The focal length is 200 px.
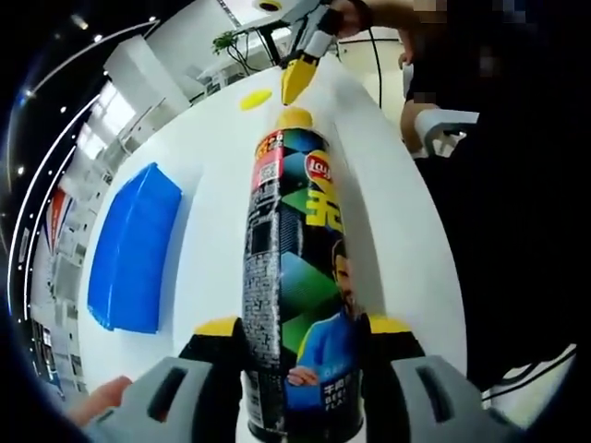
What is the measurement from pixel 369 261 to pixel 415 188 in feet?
0.267

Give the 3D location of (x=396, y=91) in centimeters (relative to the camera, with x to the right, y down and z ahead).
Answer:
(93.2, -132.2, 145.1)

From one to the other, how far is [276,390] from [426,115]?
0.473 metres

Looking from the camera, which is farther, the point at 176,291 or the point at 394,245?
the point at 176,291

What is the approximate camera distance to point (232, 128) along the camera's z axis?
31.5cm

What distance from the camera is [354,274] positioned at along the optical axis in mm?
142

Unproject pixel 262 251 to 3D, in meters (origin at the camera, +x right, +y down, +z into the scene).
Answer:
(-0.020, 0.014, 0.095)

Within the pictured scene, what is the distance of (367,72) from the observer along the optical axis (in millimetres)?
1797

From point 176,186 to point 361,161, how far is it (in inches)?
10.47

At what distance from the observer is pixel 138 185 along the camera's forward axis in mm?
233

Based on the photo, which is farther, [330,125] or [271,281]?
[330,125]

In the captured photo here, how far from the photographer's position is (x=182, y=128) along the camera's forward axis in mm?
452

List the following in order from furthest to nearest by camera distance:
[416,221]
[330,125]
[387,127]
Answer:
[330,125]
[387,127]
[416,221]

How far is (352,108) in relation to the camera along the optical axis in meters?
0.237

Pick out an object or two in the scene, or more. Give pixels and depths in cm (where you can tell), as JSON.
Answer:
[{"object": "blue box", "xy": [133, 249]}, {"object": "lid", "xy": [257, 99], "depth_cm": 34.9}, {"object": "chip can", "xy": [300, 277], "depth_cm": 8.6}]

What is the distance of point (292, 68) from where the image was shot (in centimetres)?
15.9

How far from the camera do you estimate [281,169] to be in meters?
0.120

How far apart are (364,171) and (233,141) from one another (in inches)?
8.75
